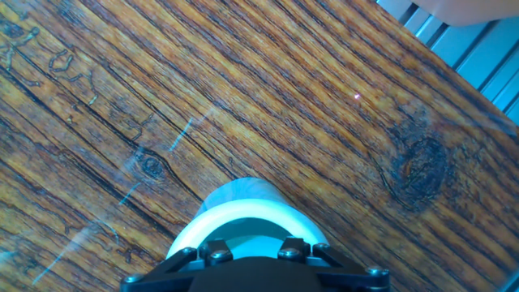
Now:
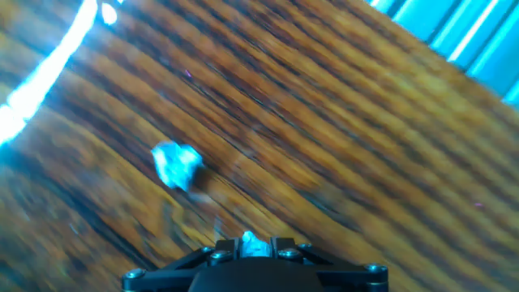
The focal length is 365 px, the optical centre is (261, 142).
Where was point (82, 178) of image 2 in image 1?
out of view
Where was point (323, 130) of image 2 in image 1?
out of view
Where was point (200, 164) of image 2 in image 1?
out of view
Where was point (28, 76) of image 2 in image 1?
out of view
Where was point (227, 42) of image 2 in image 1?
out of view
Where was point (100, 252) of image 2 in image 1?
out of view
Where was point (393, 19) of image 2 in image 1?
out of view
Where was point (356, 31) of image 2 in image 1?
out of view
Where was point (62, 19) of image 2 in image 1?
out of view
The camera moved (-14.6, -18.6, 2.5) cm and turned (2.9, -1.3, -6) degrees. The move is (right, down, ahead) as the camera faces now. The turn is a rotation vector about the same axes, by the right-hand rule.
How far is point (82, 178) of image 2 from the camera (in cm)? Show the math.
Same point in image 1: out of view, so can't triangulate
Estimated depth ≈ 34.7 cm
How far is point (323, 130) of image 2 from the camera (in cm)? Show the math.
Same point in image 1: out of view, so can't triangulate
Estimated depth ≈ 35.2 cm
